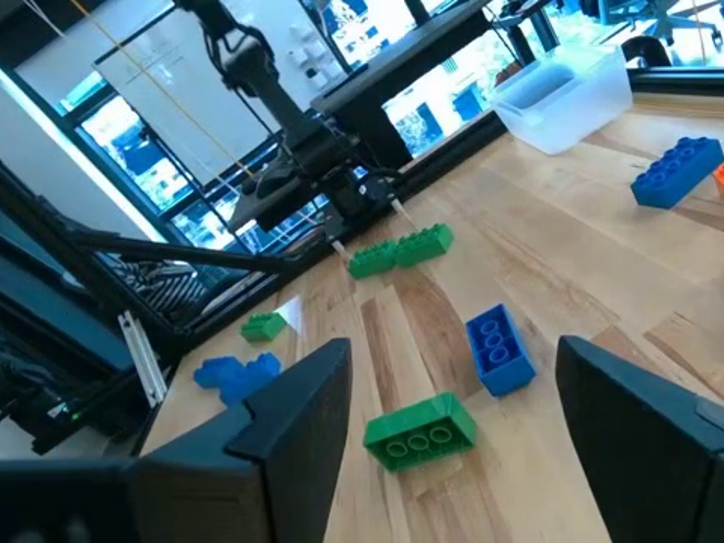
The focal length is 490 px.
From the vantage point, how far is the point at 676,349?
0.842ft

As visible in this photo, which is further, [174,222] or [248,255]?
[174,222]

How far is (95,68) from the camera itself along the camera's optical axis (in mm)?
3148

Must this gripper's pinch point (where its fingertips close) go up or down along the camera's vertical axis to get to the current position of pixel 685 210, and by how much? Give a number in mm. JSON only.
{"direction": "up", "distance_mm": 64}

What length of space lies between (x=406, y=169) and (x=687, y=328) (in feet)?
1.926

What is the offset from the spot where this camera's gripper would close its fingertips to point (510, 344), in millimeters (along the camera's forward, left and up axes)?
(205, -75, -29)

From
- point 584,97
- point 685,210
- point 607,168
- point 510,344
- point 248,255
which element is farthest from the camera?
point 248,255

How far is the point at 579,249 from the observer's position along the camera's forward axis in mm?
382

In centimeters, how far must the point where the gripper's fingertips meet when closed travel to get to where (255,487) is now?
6.0

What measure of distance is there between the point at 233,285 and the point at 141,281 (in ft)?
0.463

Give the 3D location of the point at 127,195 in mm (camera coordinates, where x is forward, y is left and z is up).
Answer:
(3450, 1553, 510)

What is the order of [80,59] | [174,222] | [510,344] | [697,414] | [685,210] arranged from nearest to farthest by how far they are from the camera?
[697,414], [510,344], [685,210], [80,59], [174,222]

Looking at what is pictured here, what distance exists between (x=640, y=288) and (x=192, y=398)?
1.767 feet

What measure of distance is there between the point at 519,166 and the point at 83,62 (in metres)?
3.389

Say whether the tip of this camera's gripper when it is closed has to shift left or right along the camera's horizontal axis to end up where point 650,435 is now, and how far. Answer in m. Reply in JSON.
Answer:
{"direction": "right", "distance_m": 0.019}

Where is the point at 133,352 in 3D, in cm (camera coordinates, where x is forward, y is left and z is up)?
(75.0, 33.0, -11.8)

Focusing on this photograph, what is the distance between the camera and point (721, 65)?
450 mm

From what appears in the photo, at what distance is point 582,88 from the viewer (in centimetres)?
51.3

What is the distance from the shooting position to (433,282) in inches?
19.27

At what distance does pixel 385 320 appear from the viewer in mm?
490

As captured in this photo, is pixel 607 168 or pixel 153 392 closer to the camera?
pixel 607 168

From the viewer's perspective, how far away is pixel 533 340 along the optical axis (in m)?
0.336

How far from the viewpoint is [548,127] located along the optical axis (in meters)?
0.533

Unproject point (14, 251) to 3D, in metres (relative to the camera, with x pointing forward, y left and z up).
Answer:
(2.682, 1.759, 0.104)

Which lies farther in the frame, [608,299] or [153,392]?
[153,392]

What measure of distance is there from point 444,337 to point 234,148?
3.248 m

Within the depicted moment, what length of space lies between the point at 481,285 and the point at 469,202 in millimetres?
189
